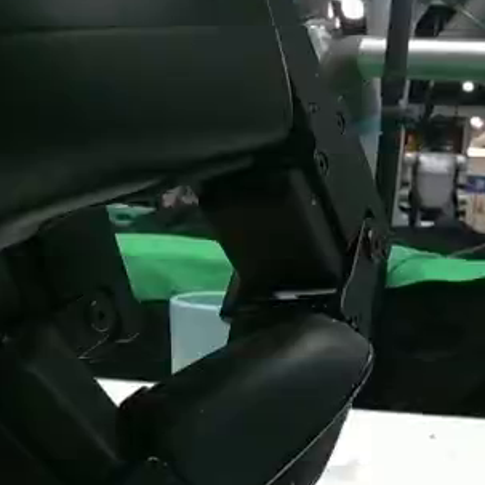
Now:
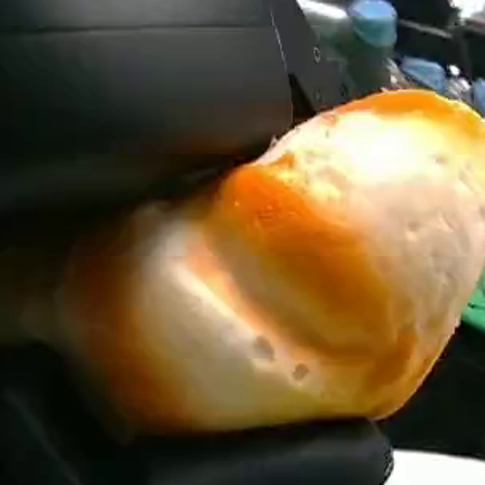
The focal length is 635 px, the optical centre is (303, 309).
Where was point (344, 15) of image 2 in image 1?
out of view
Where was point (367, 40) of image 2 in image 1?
out of view
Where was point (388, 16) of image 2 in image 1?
out of view
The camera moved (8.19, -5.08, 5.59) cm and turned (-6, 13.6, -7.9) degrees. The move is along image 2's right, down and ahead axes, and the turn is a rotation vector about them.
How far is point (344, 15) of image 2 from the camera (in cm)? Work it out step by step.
Match in image 1: out of view, so can't triangulate
Depth by eye ≈ 102.9 cm
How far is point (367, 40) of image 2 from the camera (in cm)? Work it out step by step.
Match in image 1: out of view, so can't triangulate
Depth by eye ≈ 100.5 cm
